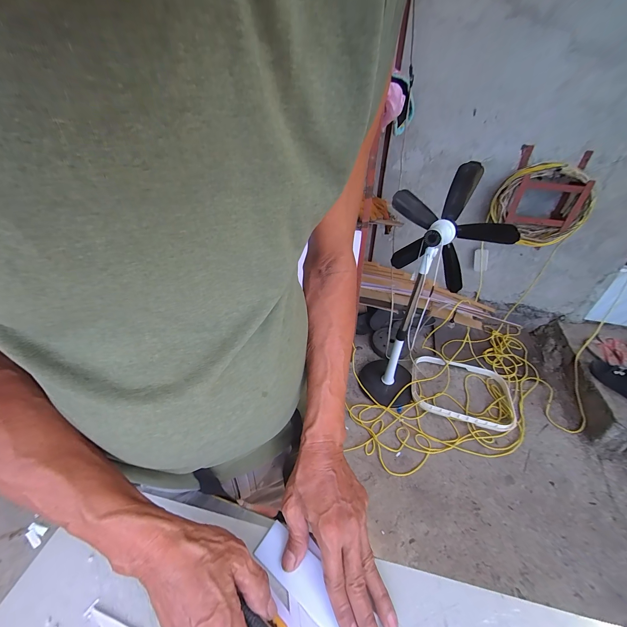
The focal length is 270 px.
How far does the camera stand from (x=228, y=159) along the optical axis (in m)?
0.160

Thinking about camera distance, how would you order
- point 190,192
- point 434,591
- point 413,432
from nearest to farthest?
point 190,192 < point 434,591 < point 413,432

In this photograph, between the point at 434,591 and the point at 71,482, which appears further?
the point at 434,591

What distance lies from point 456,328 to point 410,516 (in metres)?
0.977

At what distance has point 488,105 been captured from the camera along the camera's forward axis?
1.043 metres

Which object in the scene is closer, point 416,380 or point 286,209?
point 286,209

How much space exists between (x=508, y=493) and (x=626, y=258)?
3.629ft

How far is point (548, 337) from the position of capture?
1501 mm

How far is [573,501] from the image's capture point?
1.003 metres

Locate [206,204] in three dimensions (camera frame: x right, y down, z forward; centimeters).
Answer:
(-6.6, -6.8, 16.8)

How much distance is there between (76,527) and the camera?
0.740ft

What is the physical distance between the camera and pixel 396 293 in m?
1.193

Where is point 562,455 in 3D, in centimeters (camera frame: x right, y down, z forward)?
(102.1, 58.1, 111.3)

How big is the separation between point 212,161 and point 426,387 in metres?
1.458

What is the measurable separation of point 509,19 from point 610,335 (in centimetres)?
164.4

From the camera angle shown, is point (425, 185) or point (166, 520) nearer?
point (166, 520)

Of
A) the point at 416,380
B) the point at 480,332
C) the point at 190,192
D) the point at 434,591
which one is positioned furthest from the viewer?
the point at 480,332

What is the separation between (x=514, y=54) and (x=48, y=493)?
157.6cm

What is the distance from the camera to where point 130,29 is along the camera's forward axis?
11.1 centimetres

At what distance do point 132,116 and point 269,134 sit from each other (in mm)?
69

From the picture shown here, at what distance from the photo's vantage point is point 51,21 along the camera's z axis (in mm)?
101

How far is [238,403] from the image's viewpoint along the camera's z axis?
0.251 meters

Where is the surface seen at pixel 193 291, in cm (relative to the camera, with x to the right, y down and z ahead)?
(-8.9, -1.7, 20.3)
